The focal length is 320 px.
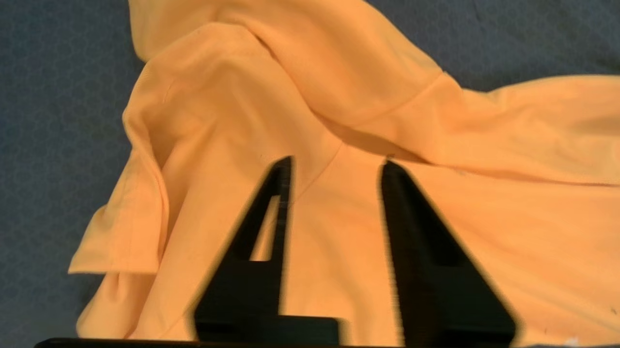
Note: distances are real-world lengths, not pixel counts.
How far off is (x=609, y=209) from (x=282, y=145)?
19.8 cm

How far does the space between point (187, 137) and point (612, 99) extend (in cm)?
24.9

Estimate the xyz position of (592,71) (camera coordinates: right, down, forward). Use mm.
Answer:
(184, -70, 202)

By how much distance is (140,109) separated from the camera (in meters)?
0.151

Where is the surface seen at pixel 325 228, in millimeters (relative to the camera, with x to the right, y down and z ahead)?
(8, 27, 171)

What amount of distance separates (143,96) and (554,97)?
0.229 m

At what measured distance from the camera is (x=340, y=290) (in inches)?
6.90

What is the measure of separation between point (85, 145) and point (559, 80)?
0.269 metres

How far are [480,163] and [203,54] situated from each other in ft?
0.525

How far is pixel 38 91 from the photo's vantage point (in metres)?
0.155

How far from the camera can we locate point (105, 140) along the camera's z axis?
0.530ft

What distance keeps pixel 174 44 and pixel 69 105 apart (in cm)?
6.5

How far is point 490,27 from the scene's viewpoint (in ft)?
0.622

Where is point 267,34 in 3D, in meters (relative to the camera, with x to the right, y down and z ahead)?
(-0.022, -0.074, 0.160)

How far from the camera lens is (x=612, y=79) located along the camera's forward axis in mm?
188

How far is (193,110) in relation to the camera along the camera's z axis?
16.0 centimetres

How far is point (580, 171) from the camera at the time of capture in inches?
7.27

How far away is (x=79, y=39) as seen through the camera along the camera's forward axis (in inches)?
6.16
